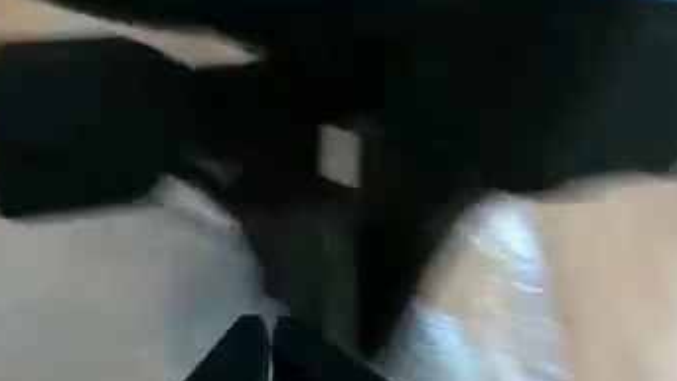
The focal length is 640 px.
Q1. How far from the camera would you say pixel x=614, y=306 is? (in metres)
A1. roughly 0.302 metres

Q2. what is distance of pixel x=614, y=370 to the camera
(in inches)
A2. roughly 11.1 inches

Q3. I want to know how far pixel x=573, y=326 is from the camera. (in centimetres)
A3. roughly 28.9 centimetres

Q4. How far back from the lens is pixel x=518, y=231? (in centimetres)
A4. roughly 31.3 centimetres

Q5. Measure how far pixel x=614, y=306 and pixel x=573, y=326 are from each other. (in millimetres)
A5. roughly 26 millimetres

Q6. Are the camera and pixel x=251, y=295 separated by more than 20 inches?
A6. nope

